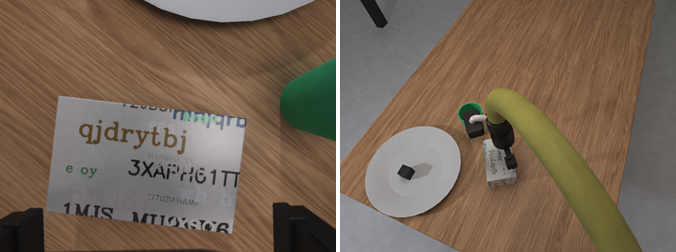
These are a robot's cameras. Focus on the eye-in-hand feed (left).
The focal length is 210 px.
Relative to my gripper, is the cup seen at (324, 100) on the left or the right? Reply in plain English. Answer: With respect to the fingers, the cup seen at (324, 100) is located on the right.
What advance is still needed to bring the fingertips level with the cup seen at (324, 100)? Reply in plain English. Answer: Only counting the approach direction, the cup seen at (324, 100) is forward of the fingertip plane by 0.7 in.
